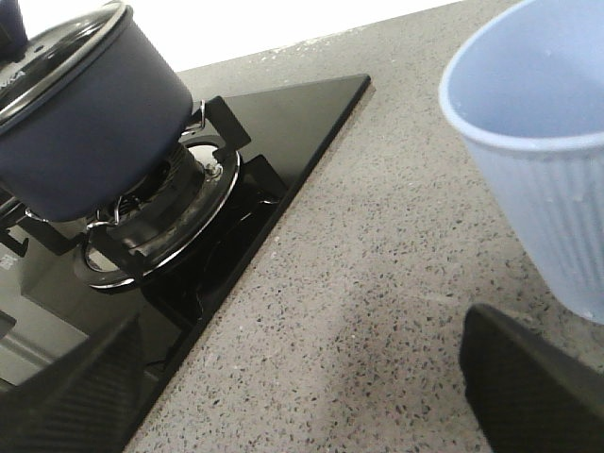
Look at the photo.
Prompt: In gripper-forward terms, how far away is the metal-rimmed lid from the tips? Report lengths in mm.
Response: Something like 221mm.

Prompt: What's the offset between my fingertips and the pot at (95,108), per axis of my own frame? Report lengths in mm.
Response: Travel 129mm to the left, 32mm up and 200mm forward.

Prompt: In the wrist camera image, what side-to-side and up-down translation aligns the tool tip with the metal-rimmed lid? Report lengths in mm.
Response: Translate 162mm to the left and 62mm up.

